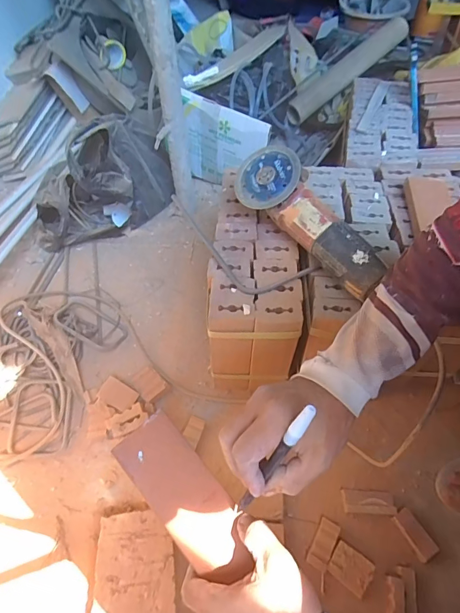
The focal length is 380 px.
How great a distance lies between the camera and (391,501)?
570 millimetres

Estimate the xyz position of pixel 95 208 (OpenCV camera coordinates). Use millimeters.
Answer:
(-340, -247, 952)

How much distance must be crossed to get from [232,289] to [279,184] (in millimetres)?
163

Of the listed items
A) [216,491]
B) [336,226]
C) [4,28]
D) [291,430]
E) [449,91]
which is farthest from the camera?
[4,28]

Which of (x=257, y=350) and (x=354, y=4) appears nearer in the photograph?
(x=257, y=350)

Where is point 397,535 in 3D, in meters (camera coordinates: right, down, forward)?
(0.243, 0.332, 0.549)

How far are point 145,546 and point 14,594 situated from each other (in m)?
0.193

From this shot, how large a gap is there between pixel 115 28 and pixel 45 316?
3.081 feet

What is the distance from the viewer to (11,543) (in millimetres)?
546

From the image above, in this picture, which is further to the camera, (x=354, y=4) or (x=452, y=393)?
(x=354, y=4)

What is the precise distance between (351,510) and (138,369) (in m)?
0.425

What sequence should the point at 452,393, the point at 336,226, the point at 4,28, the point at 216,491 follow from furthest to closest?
the point at 4,28, the point at 452,393, the point at 336,226, the point at 216,491

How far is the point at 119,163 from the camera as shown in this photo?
0.812 metres

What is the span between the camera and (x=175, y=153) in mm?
838

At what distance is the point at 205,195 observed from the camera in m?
1.026

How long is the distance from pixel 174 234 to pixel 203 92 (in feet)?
1.175

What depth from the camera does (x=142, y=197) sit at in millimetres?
887

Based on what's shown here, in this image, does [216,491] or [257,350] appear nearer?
[216,491]

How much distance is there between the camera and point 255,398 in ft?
1.033

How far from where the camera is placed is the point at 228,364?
2.025ft

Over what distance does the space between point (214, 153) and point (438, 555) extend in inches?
35.55

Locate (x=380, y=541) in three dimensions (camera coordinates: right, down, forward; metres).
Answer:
(0.218, 0.341, 0.549)

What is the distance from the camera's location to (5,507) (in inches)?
22.51
